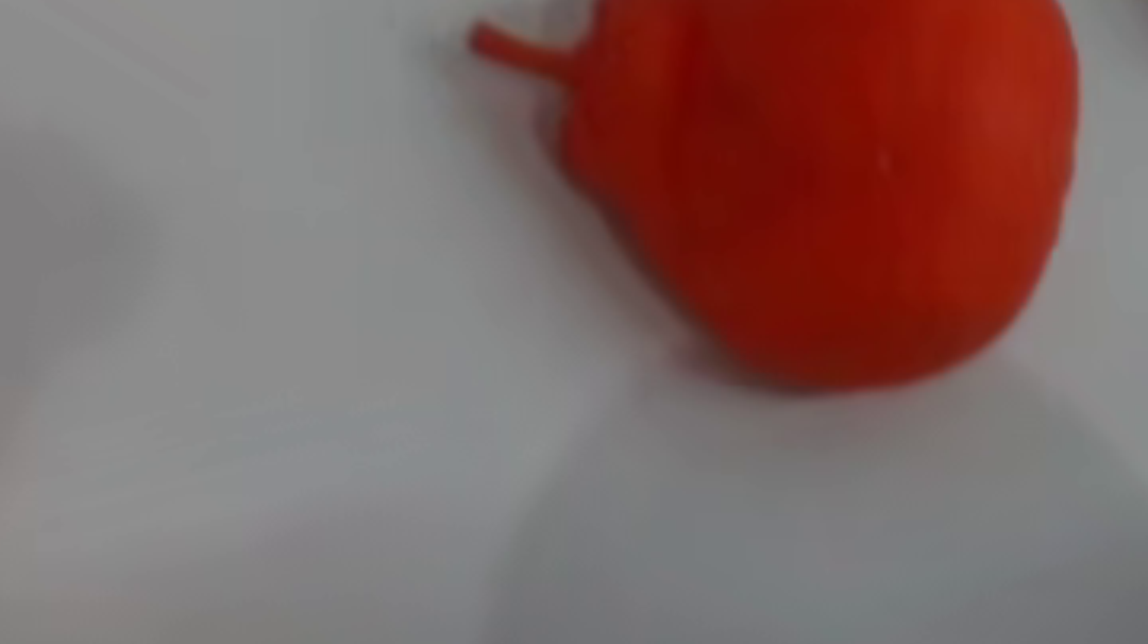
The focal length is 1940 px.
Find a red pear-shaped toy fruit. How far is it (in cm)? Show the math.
Pixel: (827, 135)
Edge pixels: (620, 229), (1080, 67)
Apparent span = sqrt((1080 - 620)^2 + (229 - 67)^2) = 488 px
Real span: about 8.2 cm
Distance = focal length * real span / apparent span = 1940 * 8.2 / 488 = 32.6 cm
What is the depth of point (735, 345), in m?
0.325
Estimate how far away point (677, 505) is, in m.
0.318
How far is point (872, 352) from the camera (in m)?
0.315
